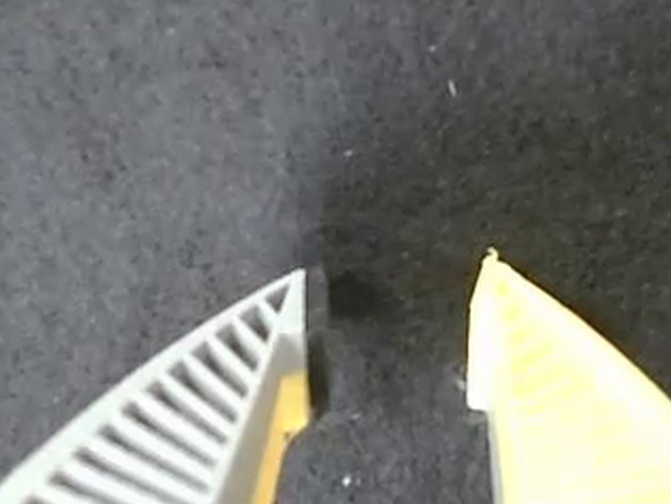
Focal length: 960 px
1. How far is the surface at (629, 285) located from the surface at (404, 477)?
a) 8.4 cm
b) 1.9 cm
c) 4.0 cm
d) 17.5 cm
c)
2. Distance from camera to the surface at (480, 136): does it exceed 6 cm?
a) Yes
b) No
a)
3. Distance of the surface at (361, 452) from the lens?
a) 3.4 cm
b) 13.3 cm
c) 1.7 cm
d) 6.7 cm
b)
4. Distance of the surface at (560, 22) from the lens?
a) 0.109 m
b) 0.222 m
a)
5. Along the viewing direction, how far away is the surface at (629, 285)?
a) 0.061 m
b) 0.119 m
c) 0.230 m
b)
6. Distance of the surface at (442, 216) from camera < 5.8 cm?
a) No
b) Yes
a)
